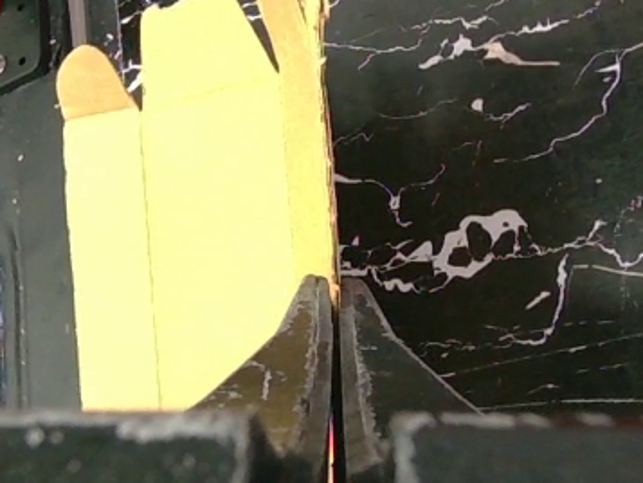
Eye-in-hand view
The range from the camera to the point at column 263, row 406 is eight centimetres.
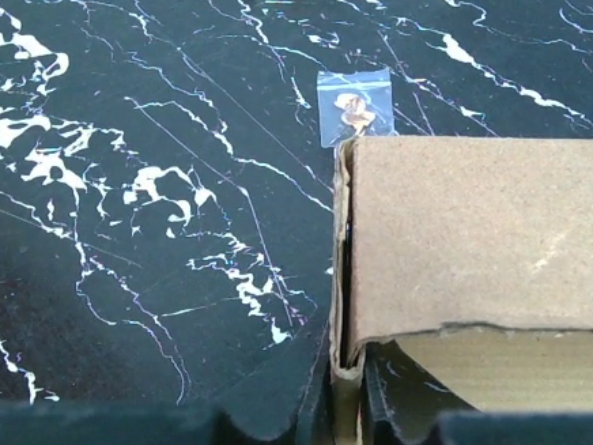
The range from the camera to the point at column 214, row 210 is twenty-five centimetres.
